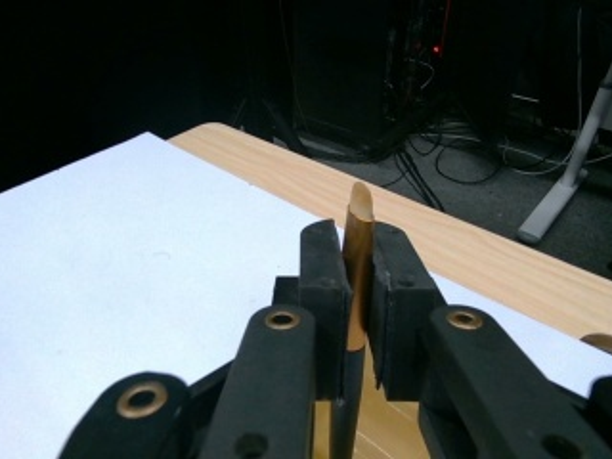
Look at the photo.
dist the point at (x=23, y=169) to the flat wooden stick at pixel (x=358, y=251) in m? Round it.
=> ~1.27 m
What's the distance to the point at (x=270, y=67) from the camera position in m? Round it.
=> ~1.45 m
Looking at this photo, what's the depth of the flat wooden stick at pixel (x=358, y=251) in m? Round it.
=> ~0.09 m
Is the point at (x=23, y=169) less than 2 m away from where the picture was taken? (Y/N)
=> Y
In this picture, how far from the camera is the point at (x=215, y=171) in m? Round it.
=> ~0.47 m
depth from camera for the point at (x=331, y=211)
Answer in m. Round it.
=> ~0.43 m
what depth is the point at (x=71, y=255) at
Answer in m. Round it.
=> ~0.37 m
Now determine: the point at (x=31, y=236) or the point at (x=87, y=297), which is farther from the camera?
=> The point at (x=31, y=236)
